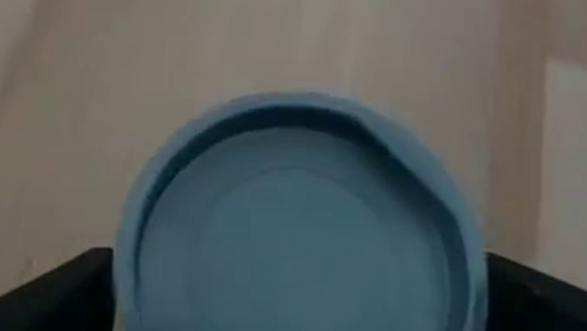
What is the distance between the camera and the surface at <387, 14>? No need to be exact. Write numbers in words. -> Six inches
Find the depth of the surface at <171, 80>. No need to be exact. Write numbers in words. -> Six inches
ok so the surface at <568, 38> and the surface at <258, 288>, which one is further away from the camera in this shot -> The surface at <568, 38>
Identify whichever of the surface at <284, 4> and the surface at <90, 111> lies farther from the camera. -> The surface at <284, 4>
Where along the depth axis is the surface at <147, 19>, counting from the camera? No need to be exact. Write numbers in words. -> Six inches
